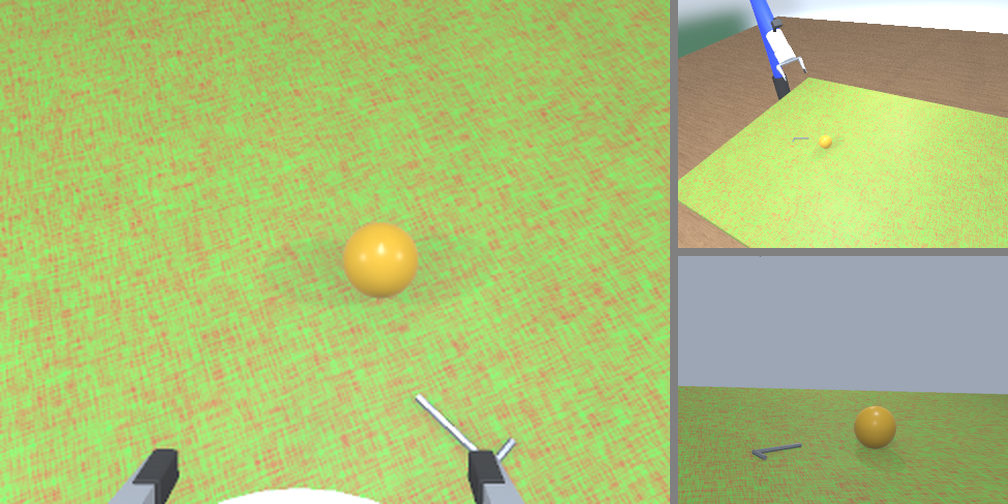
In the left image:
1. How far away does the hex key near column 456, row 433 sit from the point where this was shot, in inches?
16.8 in
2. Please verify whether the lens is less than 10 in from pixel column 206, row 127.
No
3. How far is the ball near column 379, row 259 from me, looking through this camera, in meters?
0.437 m
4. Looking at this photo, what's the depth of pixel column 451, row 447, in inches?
16.8 in
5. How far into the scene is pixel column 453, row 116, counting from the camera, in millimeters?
565 mm
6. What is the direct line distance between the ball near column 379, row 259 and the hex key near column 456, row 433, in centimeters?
12.9 cm
